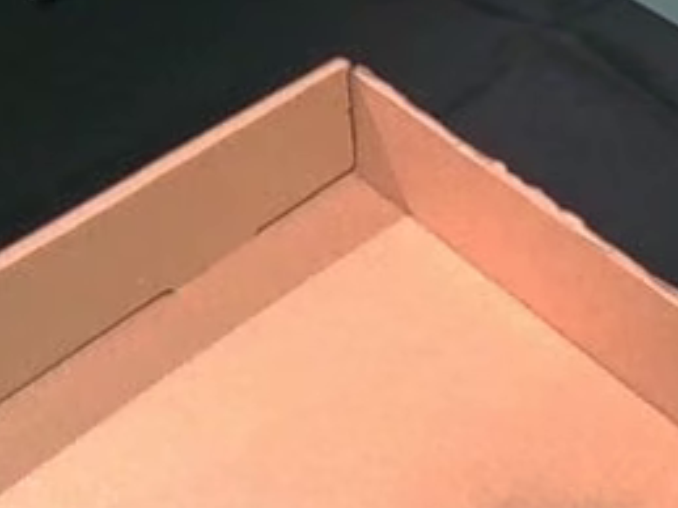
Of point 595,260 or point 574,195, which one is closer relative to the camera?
point 595,260

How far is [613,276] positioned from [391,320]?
0.063 m

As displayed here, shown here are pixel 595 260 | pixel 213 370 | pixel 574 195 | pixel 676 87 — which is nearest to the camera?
pixel 595 260

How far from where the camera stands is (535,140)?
1.043 feet

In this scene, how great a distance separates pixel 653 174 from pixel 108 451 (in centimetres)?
17.4

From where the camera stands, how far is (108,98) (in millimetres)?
338

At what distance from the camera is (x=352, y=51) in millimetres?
348

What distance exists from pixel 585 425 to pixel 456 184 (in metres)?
0.070

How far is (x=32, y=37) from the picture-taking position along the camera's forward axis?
14.08 inches

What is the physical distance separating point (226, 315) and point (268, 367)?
0.067 feet

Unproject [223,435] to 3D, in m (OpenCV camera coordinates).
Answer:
(-0.027, 0.044, 0.254)

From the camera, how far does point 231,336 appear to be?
27.3cm

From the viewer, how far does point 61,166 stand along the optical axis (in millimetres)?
319

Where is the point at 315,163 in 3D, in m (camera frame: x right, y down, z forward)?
(-0.006, -0.025, 0.293)

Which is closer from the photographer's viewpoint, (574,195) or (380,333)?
(380,333)

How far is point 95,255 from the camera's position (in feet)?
0.844

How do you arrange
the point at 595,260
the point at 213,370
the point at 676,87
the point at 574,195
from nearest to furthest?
1. the point at 595,260
2. the point at 213,370
3. the point at 574,195
4. the point at 676,87

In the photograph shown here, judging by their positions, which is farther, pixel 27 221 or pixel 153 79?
pixel 153 79

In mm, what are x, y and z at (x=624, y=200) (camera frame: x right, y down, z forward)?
(85, -16, 300)

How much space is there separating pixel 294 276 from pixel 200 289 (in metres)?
0.025

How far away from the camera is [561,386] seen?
0.848 feet

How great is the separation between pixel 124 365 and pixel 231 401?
0.030 meters

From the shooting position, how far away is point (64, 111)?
334 mm
